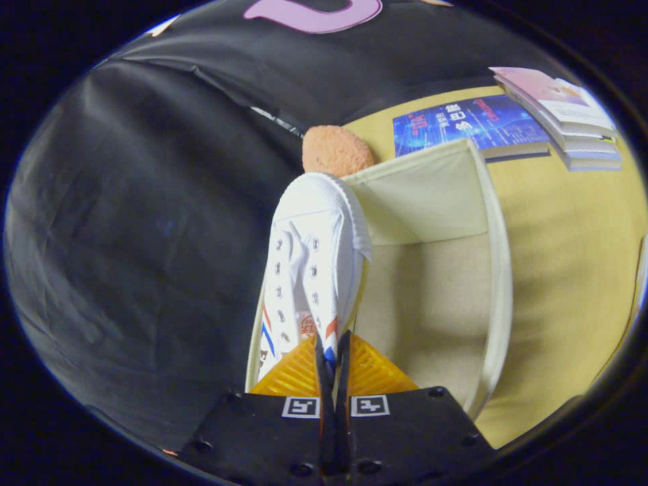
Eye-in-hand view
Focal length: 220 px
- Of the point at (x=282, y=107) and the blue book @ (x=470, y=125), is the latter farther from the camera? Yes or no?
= No.
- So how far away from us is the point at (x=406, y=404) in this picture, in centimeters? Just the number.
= 5.4
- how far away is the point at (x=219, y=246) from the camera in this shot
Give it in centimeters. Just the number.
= 51.8
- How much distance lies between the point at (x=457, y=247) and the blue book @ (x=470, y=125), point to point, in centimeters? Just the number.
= 23.0
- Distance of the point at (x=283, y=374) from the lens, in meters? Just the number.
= 0.089
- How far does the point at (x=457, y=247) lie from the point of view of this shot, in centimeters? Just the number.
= 24.4
